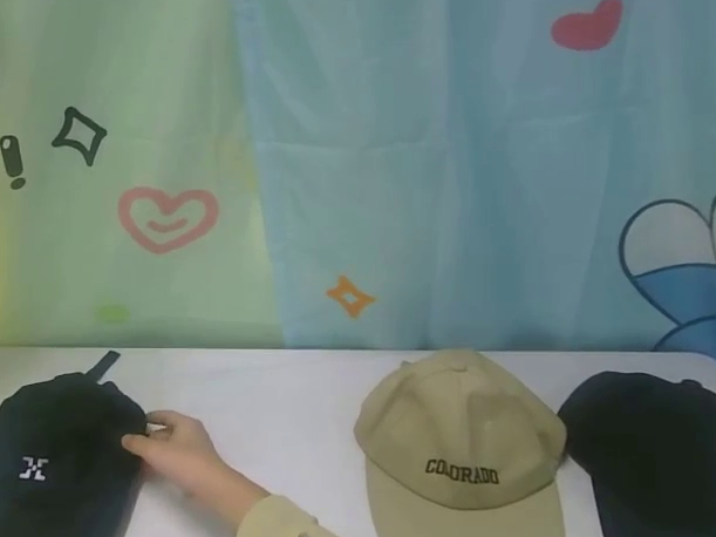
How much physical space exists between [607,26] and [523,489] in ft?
1.590

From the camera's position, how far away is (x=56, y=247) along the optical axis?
67.0cm

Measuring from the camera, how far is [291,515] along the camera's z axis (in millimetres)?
469

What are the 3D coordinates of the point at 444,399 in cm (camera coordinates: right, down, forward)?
(7.7, 13.7, 59.2)

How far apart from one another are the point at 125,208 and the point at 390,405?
0.386 meters

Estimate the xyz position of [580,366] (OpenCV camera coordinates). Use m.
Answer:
(0.256, 0.129, 0.782)

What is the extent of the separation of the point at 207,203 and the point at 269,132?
12.8 centimetres

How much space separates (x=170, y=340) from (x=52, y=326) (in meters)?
0.169

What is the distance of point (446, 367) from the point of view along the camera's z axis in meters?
0.622

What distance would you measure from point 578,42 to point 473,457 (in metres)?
0.435

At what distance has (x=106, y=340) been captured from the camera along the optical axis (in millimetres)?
779

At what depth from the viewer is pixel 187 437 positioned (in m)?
0.560

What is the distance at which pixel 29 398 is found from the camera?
582mm

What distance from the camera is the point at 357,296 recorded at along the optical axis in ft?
2.434

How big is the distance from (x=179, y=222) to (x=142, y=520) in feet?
1.189

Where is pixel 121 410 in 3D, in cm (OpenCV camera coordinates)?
(-26.0, 17.7, 61.5)

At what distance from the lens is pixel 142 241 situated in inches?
26.55

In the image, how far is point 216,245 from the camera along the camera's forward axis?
700mm
